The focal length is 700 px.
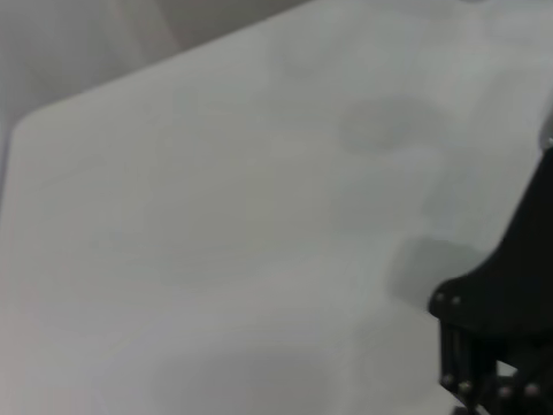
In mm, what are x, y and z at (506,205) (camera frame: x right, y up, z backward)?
(144, 1, -452)

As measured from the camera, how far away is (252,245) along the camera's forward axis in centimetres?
49.3

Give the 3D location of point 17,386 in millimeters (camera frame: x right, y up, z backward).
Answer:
(-177, -123, -471)

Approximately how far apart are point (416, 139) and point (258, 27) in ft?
0.711

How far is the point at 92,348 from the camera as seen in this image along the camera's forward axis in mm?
476

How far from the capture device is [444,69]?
545mm

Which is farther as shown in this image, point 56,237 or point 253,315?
point 56,237

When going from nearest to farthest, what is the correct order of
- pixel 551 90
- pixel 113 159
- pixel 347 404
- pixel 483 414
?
pixel 483 414 → pixel 347 404 → pixel 551 90 → pixel 113 159

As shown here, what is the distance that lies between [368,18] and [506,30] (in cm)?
11.5

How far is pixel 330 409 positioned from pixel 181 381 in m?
0.100

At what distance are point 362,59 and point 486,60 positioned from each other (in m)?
0.096

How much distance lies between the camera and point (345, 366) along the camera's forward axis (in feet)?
1.357

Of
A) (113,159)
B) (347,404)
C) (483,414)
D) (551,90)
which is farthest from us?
(113,159)

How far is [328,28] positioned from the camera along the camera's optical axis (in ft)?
2.030

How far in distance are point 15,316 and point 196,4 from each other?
103.8cm

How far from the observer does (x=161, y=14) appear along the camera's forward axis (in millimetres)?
1431

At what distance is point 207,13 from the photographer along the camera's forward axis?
4.734 ft

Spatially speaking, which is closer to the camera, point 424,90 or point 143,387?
point 143,387

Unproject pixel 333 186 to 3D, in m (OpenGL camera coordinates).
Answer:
(0.041, 0.015, -0.505)

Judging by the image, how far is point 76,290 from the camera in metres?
0.513

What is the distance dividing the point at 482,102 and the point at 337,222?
0.452ft

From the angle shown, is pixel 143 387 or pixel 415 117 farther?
pixel 415 117

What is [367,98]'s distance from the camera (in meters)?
0.551
